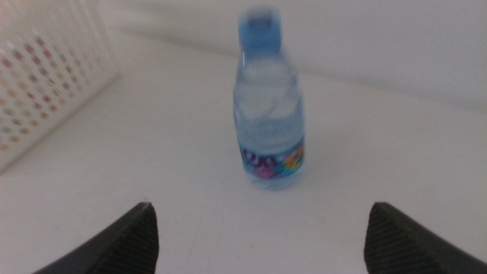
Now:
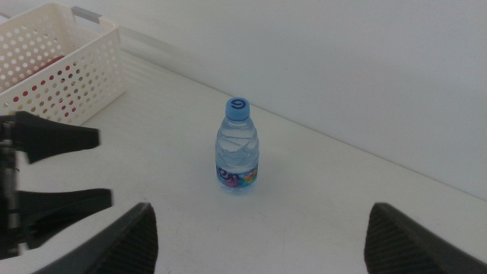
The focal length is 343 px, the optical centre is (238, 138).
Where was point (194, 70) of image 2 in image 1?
[203, 35]
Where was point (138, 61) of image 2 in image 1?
[136, 40]
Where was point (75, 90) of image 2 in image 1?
[43, 72]
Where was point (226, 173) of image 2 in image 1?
[255, 157]
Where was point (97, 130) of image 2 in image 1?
moved
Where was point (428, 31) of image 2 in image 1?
out of view
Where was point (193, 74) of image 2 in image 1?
[204, 43]
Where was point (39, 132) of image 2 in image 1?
moved
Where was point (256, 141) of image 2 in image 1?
[296, 97]
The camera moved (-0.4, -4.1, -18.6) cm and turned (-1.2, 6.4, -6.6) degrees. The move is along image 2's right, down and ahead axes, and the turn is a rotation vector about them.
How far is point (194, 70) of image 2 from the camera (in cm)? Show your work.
Same point in image 1: (203, 35)
Lens distortion: small
Without the rotation = (203, 35) rotated by (1.2, -6.4, 6.6) degrees = (176, 20)
Shift in y = 20 - 70 = -50 px
Pixels from centre = 20 - 138 = -118 px
Depth = (focal length * move down - pixels from centre * move ahead) / shift = (343 * (-4.1) - (-118) * (-18.6)) / (-50) = (-1406.3 - 2194.8) / (-50) = -3601.1 / (-50) = 72.0 cm
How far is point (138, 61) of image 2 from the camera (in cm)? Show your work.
Same point in image 1: (136, 40)
Lens distortion: small
Without the rotation = (136, 40) rotated by (1.2, -6.4, 6.6) degrees = (105, 14)
Shift in y = 14 - 61 = -47 px
Pixels from centre = 14 - 138 = -124 px
Depth = (focal length * move down - pixels from centre * move ahead) / shift = (343 * (-4.1) - (-124) * (-18.6)) / (-47) = (-1406.3 - 2306.4) / (-47) = -3712.7 / (-47) = 79.0 cm
